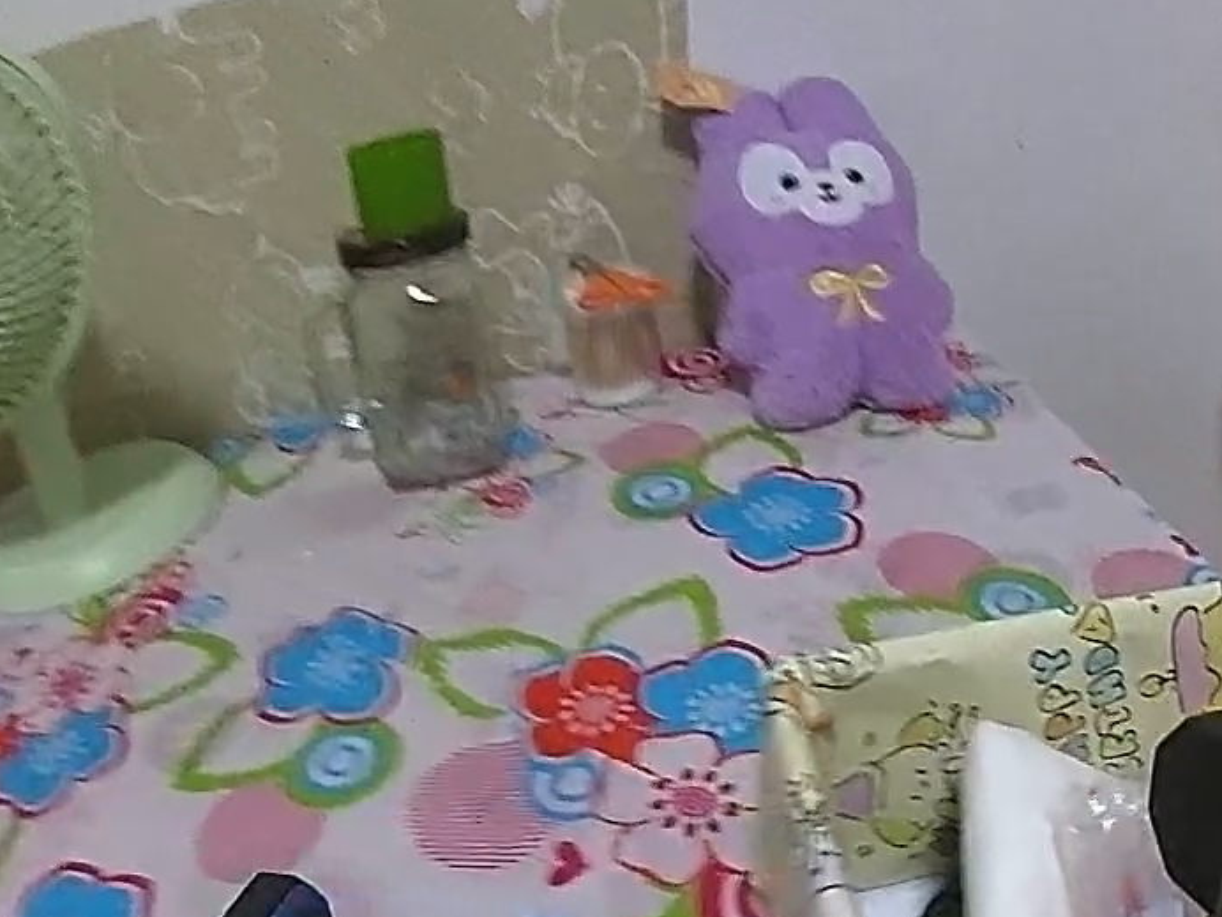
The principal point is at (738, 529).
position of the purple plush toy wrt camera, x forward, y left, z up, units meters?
(0.580, -0.029, 0.195)
